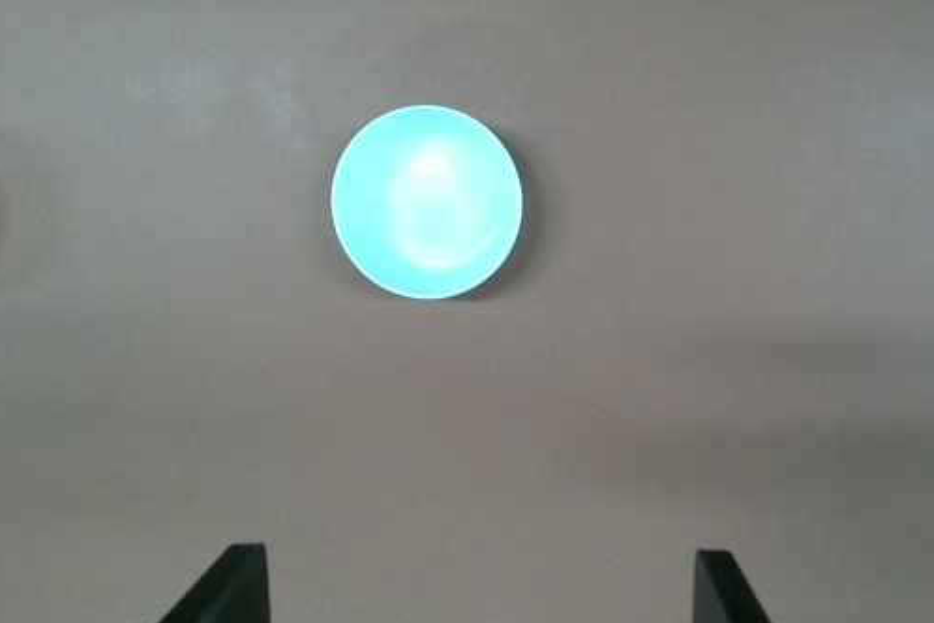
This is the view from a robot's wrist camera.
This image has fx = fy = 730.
lateral/vertical alignment correction for the blue bowl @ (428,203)
Measure in mm. Digits only. Positive means right and down.
Answer: (-58, -87)
If the gripper moves 650 mm in the direction it points, is it still short of the blue bowl, or not?
Answer: No
